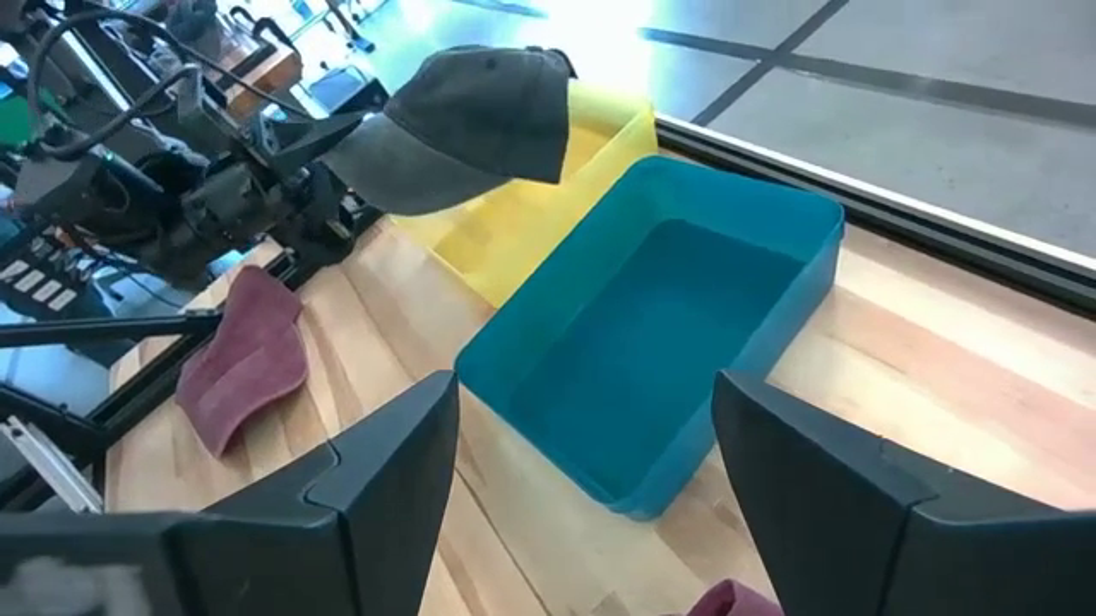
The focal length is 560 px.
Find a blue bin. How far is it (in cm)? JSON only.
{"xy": [675, 293], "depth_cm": 46.7}
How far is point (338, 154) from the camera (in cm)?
42.3
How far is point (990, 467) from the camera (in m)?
0.303
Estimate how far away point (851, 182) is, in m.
0.442
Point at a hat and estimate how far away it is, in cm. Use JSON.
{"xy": [249, 368], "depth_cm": 59.5}
